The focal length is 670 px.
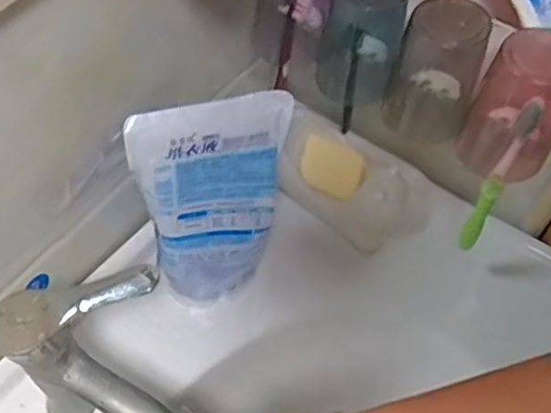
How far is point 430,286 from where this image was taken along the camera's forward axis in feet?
2.216

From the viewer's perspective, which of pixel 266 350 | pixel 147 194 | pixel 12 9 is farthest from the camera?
pixel 266 350

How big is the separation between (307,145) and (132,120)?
9.14 inches

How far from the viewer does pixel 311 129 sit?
0.679m

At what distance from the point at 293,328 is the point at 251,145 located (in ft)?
0.703

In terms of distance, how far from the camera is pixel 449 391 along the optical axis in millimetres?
414

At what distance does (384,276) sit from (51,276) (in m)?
0.319

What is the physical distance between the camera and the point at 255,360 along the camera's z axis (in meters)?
0.659

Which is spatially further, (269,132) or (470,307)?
(470,307)

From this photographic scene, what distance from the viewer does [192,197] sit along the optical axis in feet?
1.741

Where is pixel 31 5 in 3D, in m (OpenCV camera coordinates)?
(-0.148, -0.121, 0.394)

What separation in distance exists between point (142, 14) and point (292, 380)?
372mm

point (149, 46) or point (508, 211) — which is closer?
point (149, 46)

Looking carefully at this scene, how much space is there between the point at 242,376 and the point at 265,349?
37 mm

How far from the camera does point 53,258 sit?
0.557m

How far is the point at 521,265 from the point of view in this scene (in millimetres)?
684

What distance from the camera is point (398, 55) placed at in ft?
1.783

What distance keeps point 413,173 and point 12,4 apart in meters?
0.461

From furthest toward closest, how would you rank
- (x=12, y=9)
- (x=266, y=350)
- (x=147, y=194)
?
(x=266, y=350)
(x=147, y=194)
(x=12, y=9)

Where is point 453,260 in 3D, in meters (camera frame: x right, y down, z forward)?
(0.172, 0.054, 0.690)

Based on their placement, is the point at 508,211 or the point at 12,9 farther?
the point at 508,211

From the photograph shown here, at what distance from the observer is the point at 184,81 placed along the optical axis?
23.02 inches

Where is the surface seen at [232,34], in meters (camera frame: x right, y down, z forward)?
(-0.039, -0.148, 0.582)
